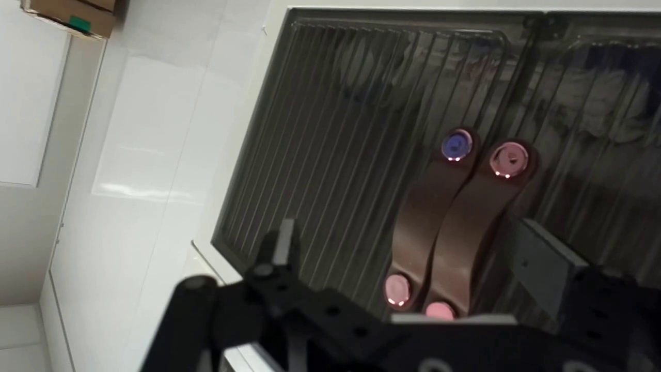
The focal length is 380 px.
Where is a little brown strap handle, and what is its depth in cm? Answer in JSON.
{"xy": [506, 171], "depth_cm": 15.1}
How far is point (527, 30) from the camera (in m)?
0.163
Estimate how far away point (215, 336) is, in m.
0.095
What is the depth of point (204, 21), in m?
1.180
